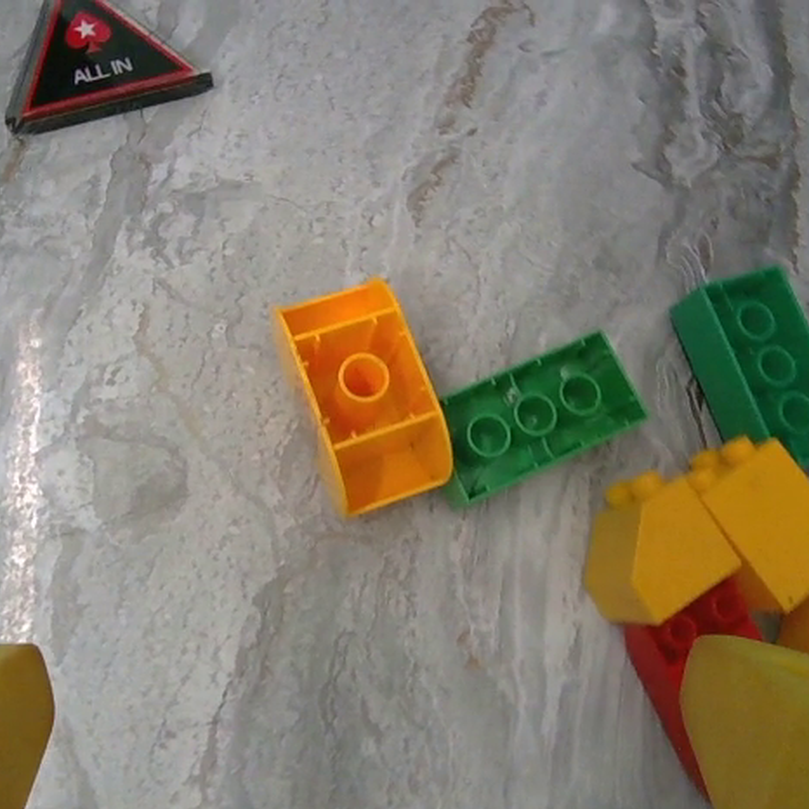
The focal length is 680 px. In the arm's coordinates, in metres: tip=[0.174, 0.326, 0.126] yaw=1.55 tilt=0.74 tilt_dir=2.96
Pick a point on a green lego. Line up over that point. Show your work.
Green lego: pixel (561, 403)
Where the gripper would land: (313, 647)
Error right in the picture ≈ 0.073 m
Error up in the picture ≈ 0.069 m
Picture right, in the arm's axes = (cos(yaw), sin(yaw)) = (cos(1.55), sin(1.55)) = (0.021, 1.000)
Picture up, in the arm's axes = (-sin(yaw), cos(yaw)) = (-1.000, 0.021)
Move = error right × picture right + error up × picture up = 0.073 × (0.021, 1.000) + 0.069 × (-1.000, 0.021) = (-0.067, 0.074) m
Goal = tip + move = (0.174, 0.326) + (-0.067, 0.074) = (0.107, 0.400) m
Length of the move = √((-0.067)² + 0.074²) = 0.100 m
Lined up before the move (within 0.02 m)? 0.100 ≥ 0.02, so no
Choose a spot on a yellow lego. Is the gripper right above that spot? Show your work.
Yellow lego: pixel (349, 355)
Where the gripper would land: (313, 647)
Error right in the picture ≈ 0.006 m
Error up in the picture ≈ 0.076 m
Picture right, in the arm's axes = (cos(yaw), sin(yaw)) = (cos(1.55), sin(1.55)) = (0.021, 1.000)
Picture up, in the arm's axes = (-sin(yaw), cos(yaw)) = (-1.000, 0.021)
Move = error right × picture right + error up × picture up = 0.006 × (0.021, 1.000) + 0.076 × (-1.000, 0.021) = (-0.076, 0.008) m
Goal = tip + move = (0.174, 0.326) + (-0.076, 0.008) = (0.098, 0.334) m
Length of the move = √((-0.076)² + 0.008²) = 0.076 m
Lined up (within 0.02 m)? 0.076 ≥ 0.02, so no
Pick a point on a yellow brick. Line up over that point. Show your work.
Yellow brick: pixel (658, 554)
Where the gripper would land: (313, 647)
Error right in the picture ≈ 0.092 m
Error up in the picture ≈ 0.023 m
Picture right, in the arm's axes = (cos(yaw), sin(yaw)) = (cos(1.55), sin(1.55)) = (0.021, 1.000)
Picture up, in the arm's axes = (-sin(yaw), cos(yaw)) = (-1.000, 0.021)
Move = error right × picture right + error up × picture up = 0.092 × (0.021, 1.000) + 0.023 × (-1.000, 0.021) = (-0.021, 0.092) m
Goal = tip + move = (0.174, 0.326) + (-0.021, 0.092) = (0.153, 0.418) m
Length of the move = √((-0.021)² + 0.092²) = 0.094 m
Lined up before the move (within 0.02 m)? 0.094 ≥ 0.02, so no
